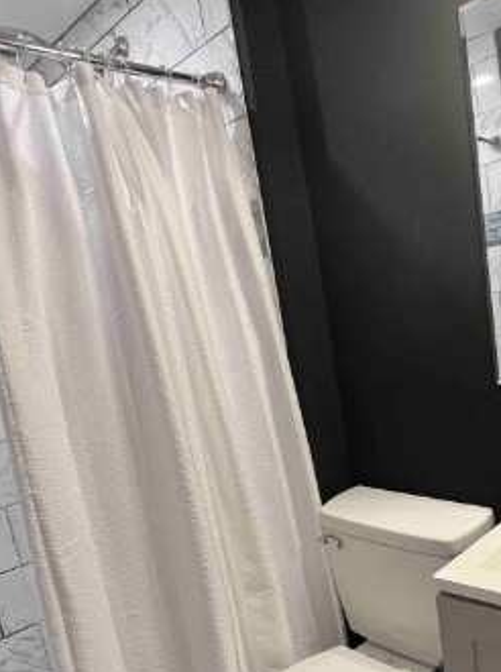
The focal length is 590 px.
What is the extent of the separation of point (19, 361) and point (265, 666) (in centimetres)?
97

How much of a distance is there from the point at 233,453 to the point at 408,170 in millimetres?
814

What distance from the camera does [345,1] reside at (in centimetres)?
157

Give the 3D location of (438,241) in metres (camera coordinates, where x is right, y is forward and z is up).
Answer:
(0.46, 1.43, 0.22)

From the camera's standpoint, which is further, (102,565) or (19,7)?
(19,7)

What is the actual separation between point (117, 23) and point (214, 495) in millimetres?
1425

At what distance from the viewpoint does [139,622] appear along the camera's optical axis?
1.32 m

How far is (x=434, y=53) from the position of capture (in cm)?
139

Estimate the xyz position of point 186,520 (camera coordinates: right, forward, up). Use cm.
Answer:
(-15, 134, -44)

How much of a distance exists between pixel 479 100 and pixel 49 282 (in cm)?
100

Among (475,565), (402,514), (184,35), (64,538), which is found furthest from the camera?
(184,35)

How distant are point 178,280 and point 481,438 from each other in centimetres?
83

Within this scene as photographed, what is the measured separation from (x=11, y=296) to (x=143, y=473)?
0.48m

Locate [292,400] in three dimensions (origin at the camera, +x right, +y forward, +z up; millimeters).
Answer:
(118, 1581, -182)

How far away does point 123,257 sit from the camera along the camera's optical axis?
1362mm

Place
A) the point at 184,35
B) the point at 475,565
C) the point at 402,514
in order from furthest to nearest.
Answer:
the point at 184,35 → the point at 402,514 → the point at 475,565

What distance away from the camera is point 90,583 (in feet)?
4.01

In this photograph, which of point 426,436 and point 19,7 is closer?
point 426,436

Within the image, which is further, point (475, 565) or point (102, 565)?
point (102, 565)

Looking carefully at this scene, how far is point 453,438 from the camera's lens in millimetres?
1449

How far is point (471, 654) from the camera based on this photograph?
2.97 ft

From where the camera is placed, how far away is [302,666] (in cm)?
138

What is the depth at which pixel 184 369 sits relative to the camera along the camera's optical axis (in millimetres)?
1405
